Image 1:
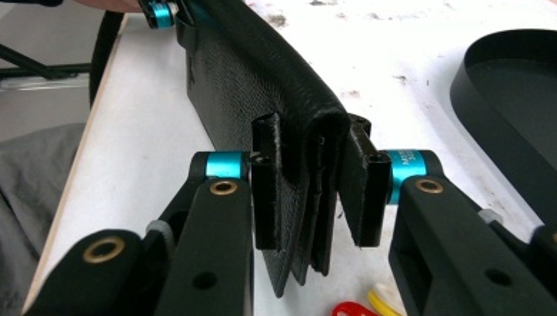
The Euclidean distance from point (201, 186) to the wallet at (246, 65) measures 71 millimetres.
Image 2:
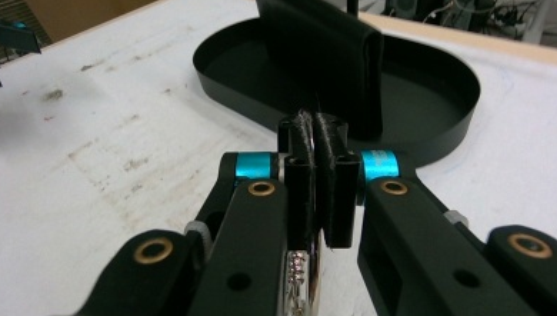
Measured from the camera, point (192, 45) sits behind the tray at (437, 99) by 163 millimetres.
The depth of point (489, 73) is 296 millimetres.
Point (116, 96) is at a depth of 367 millimetres.
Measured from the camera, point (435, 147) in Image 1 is 216 millimetres away.
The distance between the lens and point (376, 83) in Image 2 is 212 millimetres.
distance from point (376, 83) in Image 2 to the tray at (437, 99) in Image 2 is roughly 103 millimetres
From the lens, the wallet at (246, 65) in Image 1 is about 129 millimetres away.
